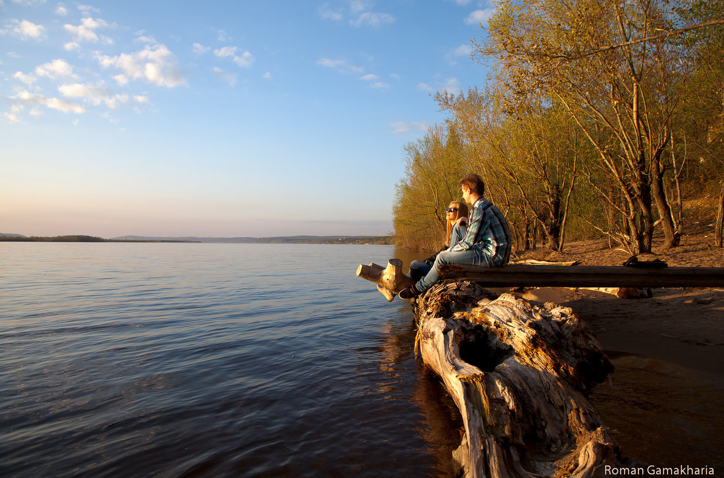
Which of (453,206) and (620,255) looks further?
(620,255)

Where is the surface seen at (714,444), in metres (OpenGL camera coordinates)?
(2.99, -1.74, -3.25)

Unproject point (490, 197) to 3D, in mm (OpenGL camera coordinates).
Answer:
(7508, 2412, -22324)

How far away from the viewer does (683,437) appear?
3386 millimetres

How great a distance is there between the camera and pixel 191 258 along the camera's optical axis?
38.4 metres

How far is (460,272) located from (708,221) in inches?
769

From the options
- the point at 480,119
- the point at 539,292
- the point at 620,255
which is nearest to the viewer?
the point at 539,292

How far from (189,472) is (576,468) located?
9.84ft

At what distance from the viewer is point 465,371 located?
341 cm

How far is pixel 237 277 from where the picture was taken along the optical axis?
20740 mm

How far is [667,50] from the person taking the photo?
1203 centimetres

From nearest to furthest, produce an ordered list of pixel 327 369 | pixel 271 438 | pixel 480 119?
pixel 271 438 → pixel 327 369 → pixel 480 119

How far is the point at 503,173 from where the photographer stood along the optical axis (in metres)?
19.2

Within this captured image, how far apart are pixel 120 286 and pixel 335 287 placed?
29.2 feet

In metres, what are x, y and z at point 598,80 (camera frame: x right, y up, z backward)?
(7.55, 5.07, -12.26)

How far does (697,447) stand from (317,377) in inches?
163

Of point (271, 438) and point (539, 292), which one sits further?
point (539, 292)

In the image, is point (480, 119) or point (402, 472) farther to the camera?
point (480, 119)

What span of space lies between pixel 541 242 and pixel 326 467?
90.9ft

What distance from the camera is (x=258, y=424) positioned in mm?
4076

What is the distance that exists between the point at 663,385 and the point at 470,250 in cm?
294

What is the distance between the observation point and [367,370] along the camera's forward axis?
19.2 ft

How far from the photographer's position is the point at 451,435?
3.82 meters
